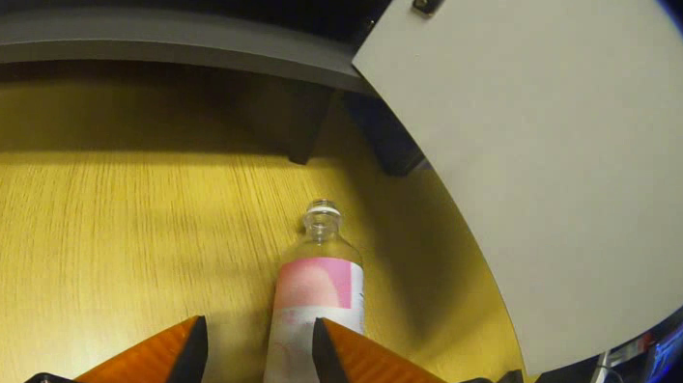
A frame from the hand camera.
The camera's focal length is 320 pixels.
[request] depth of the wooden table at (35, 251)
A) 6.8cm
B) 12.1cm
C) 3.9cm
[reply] B
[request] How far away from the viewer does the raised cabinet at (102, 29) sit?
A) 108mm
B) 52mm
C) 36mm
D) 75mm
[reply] A
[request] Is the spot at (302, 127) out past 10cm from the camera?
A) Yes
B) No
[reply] A
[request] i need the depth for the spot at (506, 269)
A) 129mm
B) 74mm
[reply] A
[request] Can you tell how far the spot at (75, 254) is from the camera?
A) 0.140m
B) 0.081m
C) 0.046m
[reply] A
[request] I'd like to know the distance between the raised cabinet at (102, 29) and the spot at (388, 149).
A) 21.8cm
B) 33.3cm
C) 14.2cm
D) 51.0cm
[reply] B
